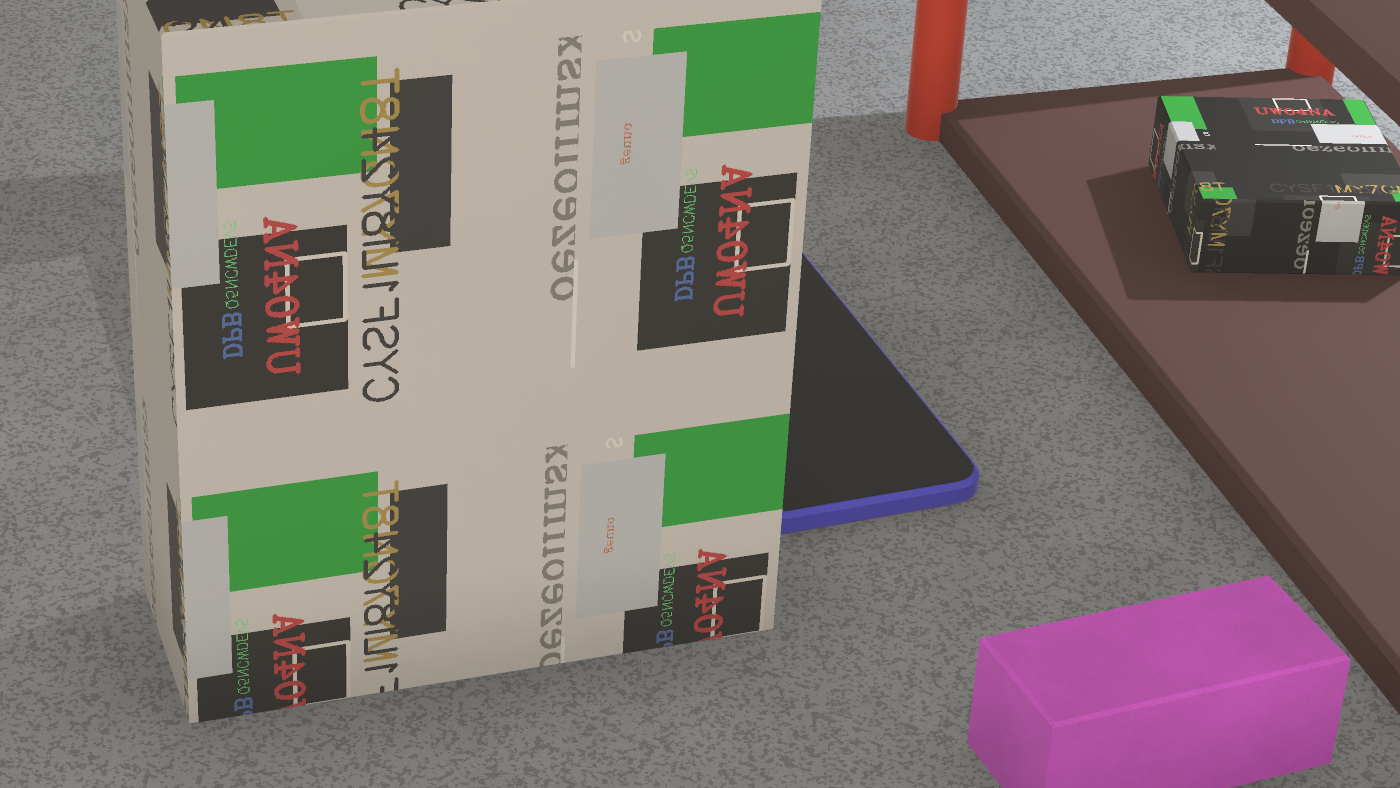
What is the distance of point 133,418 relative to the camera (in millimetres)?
989

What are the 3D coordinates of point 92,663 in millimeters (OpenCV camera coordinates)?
(-168, 74, 881)

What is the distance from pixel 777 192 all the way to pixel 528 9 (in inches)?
3.59

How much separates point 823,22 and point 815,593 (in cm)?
39.3

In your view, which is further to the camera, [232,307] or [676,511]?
[676,511]

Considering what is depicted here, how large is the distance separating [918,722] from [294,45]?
0.260m

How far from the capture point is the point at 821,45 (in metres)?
1.244

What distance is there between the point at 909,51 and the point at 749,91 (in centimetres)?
43.9

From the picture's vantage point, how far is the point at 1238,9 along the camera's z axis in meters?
1.293

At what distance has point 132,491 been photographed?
954mm

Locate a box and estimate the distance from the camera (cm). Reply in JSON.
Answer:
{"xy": [1277, 185], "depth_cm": 107.6}

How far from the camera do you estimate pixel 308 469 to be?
0.829 meters

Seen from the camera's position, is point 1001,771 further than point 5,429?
No

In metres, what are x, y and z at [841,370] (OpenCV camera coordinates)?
(0.045, -0.008, 1.019)

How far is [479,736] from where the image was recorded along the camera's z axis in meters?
0.862

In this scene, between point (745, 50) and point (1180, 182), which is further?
point (1180, 182)

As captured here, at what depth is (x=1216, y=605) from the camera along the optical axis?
867mm

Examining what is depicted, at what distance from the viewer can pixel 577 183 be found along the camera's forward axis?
0.811 m
